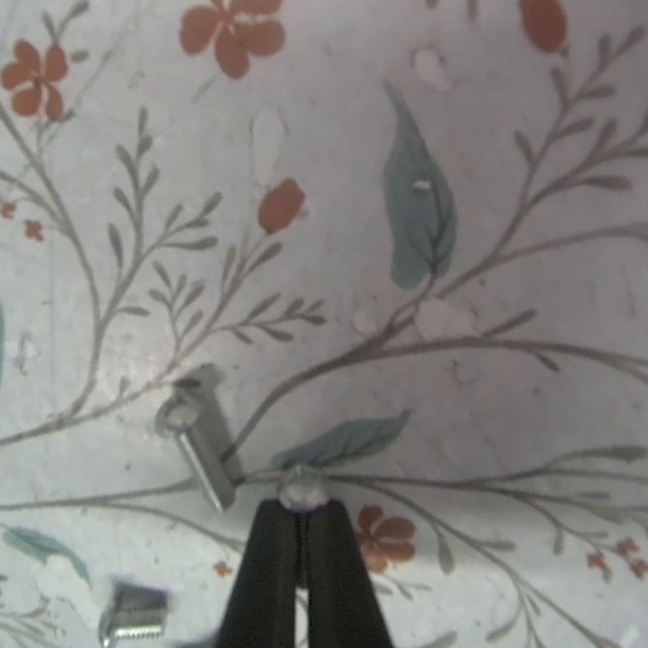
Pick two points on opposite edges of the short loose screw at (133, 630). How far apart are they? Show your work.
Physical span ≈ 1.5 cm
Endpoints: (98, 631), (163, 630)
Span in the image = sqrt((163 - 98)^2 + (631 - 630)^2) = 65 px
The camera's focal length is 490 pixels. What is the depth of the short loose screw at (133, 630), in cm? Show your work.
Depth = focal length * physical span / span in the image = 490 * 1.5 / 65 = 11.3 cm
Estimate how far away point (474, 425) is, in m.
0.094
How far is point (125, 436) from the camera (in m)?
0.102
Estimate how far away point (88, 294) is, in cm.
9.5
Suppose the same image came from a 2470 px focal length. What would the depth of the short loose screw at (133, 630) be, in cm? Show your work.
Depth = focal length * physical span / span in the image = 2470 * 1.5 / 65 = 57.0 cm
